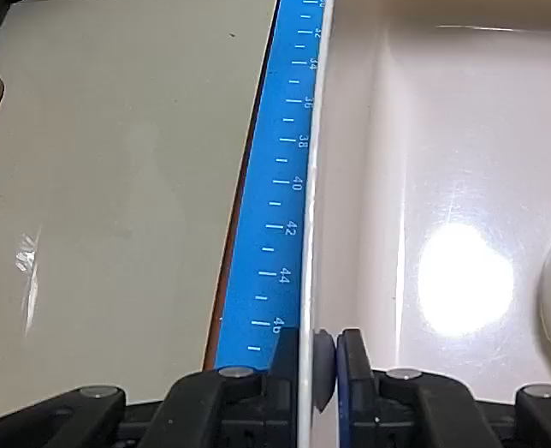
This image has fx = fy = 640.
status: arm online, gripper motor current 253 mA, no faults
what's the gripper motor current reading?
253 mA
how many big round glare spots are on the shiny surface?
There is one big round glare spot.
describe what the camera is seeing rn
A black gripper is at the rim of a glossy white tray-like container, next to a blue strip with white ruler markings on a beige surface.
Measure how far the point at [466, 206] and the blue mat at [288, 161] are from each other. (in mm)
roughly 73 millimetres
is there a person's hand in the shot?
No, no hand visible.
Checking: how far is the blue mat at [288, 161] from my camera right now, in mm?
roughly 256 millimetres
